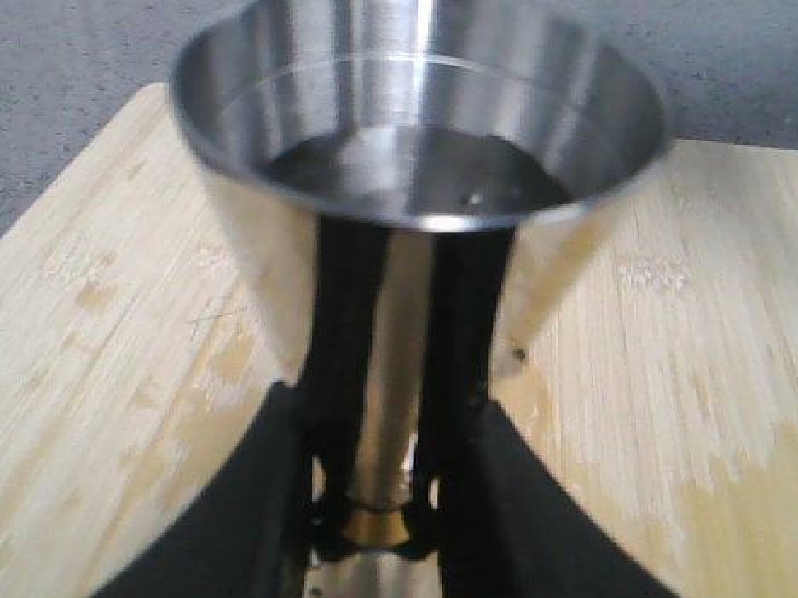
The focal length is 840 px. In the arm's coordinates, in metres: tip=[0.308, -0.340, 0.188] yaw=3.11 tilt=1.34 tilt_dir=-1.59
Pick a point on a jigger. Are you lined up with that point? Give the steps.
Jigger: at (416, 157)
Where the gripper would land if it went straight down: (380, 560)
Error right in the picture ~ 0.005 m
Error up in the picture ~ 0.011 m
Picture right, in the arm's axes = (cos(yaw), sin(yaw)) = (cos(3.11), sin(3.11)) = (-1.000, 0.032)
Picture up, in the arm's axes = (-sin(yaw), cos(yaw)) = (-0.032, -1.000)
Move = error right * picture right + error up * picture up = 0.005 * (-1.000, 0.032) + 0.011 * (-0.032, -1.000) = (-0.005, -0.011) m
Target = tip + move = (0.308, -0.340) + (-0.005, -0.011) = (0.303, -0.351) m
Distance to move = sqrt((-0.005)**2 + (-0.011)**2) = 0.012 m
Lined up (within 0.02 m)? 0.012 < 0.02, so yes
